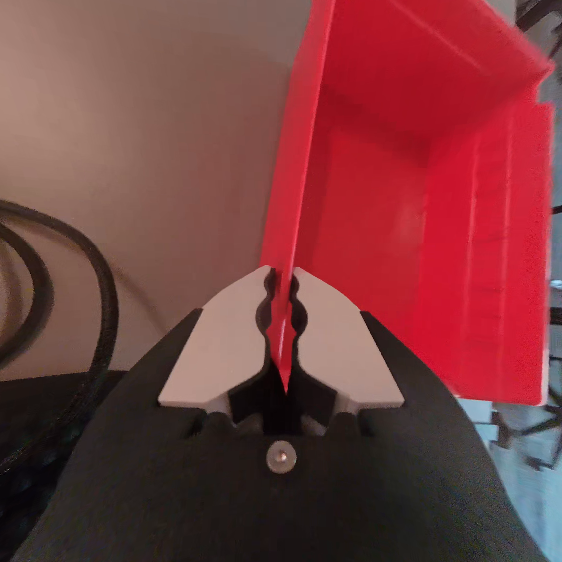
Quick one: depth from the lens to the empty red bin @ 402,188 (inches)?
11
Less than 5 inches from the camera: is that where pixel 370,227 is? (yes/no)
No.
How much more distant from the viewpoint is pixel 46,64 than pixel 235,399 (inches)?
4
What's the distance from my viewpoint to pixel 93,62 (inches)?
7
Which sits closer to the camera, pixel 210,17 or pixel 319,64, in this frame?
pixel 319,64
